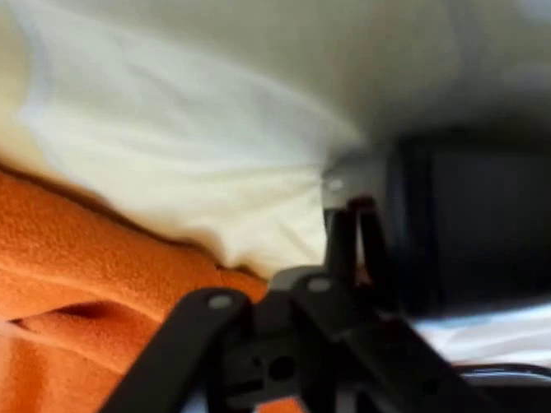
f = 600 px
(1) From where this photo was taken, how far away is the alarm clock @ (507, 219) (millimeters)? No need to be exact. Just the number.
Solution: 125
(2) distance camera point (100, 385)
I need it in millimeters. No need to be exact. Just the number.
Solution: 323
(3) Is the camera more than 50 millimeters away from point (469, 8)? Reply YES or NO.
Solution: YES
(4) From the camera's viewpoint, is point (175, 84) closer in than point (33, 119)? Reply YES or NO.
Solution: YES
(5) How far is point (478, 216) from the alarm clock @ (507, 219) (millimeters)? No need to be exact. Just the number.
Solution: 7
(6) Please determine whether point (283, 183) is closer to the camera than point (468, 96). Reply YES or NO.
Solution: NO
